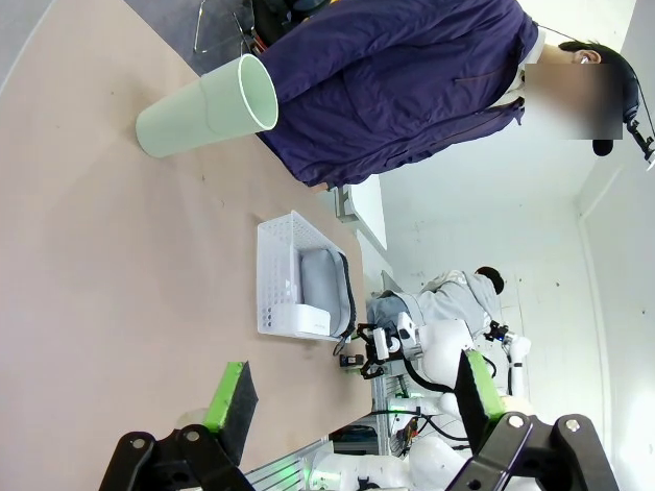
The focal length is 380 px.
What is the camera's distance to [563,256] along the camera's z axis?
3.16 metres

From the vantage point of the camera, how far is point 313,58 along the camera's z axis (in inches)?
24.12

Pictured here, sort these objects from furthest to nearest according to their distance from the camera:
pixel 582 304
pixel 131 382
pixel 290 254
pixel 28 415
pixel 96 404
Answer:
1. pixel 582 304
2. pixel 290 254
3. pixel 131 382
4. pixel 96 404
5. pixel 28 415

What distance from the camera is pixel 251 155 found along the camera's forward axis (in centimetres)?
68.5

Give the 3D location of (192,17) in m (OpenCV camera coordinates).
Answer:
(-0.889, -1.512, 2.065)

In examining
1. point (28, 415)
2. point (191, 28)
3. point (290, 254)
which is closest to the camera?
point (28, 415)

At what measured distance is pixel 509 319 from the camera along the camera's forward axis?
3.20m

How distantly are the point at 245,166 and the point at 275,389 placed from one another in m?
0.40

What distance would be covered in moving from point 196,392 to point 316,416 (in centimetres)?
39.4

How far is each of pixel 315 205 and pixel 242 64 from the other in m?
0.61

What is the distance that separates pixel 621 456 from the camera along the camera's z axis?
2015 mm

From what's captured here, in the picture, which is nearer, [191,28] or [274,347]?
[274,347]

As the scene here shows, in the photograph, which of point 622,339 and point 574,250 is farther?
point 574,250

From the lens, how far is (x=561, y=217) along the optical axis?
3286 mm

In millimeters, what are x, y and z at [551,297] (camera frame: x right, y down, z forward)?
(2102, 470, 3092)

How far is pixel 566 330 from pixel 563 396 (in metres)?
0.61

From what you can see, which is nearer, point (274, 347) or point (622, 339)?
point (274, 347)

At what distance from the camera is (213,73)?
36.6cm

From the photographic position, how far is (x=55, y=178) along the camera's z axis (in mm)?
293

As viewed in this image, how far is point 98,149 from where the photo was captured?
0.35 metres

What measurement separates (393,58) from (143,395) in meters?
0.67

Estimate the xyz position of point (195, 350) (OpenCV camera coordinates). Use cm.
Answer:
(-17.0, 13.4, 45.1)

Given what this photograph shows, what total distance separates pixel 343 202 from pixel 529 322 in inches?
98.26
